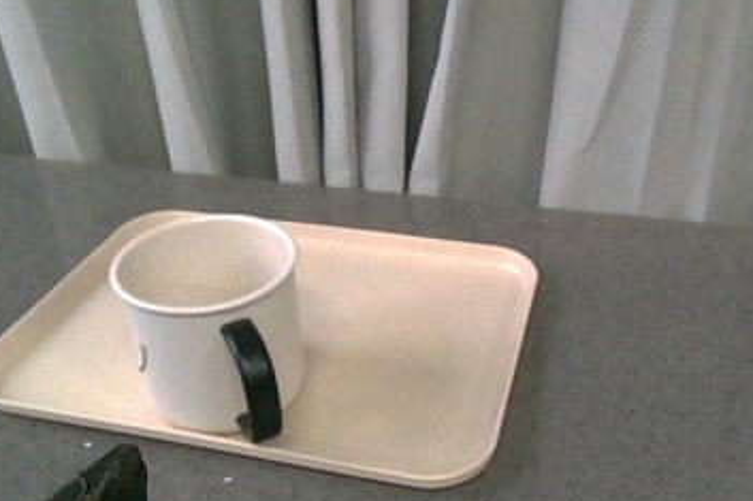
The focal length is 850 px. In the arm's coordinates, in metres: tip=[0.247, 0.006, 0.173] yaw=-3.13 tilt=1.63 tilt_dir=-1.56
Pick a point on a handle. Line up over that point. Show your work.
Handle: at (261, 423)
Going straight down, the gripper lands: below the picture
Error right in the picture: about -0.093 m
Error up in the picture: about 0.253 m
Picture right, in the arm's axes = (cos(yaw), sin(yaw)) = (cos(-3.13), sin(-3.13)) = (-1.000, -0.012)
Picture up, in the arm's axes = (-sin(yaw), cos(yaw)) = (0.012, -1.000)
Move = error right * picture right + error up * picture up = -0.093 * (-1.000, -0.012) + 0.253 * (0.012, -1.000) = (0.096, -0.252) m
New position = tip + move = (0.247, 0.006) + (0.096, -0.252) = (0.343, -0.246) m
Distance to move = sqrt(0.096^2 + (-0.252)^2) = 0.270 m
Lined up already (within 0.02 m)? 0.270 >= 0.02, so no
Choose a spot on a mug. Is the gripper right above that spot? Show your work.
Mug: at (203, 284)
Going straight down, the gripper lands: below the picture
Error right in the picture: about -0.141 m
Error up in the picture: about 0.350 m
Picture right, in the arm's axes = (cos(yaw), sin(yaw)) = (cos(-3.13), sin(-3.13)) = (-1.000, -0.012)
Picture up, in the arm's axes = (-sin(yaw), cos(yaw)) = (0.012, -1.000)
Move = error right * picture right + error up * picture up = -0.141 * (-1.000, -0.012) + 0.350 * (0.012, -1.000) = (0.145, -0.348) m
New position = tip + move = (0.247, 0.006) + (0.145, -0.348) = (0.392, -0.342) m
Distance to move = sqrt(0.145^2 + (-0.348)^2) = 0.377 m
Lined up (within 0.02 m)? 0.377 >= 0.02, so no
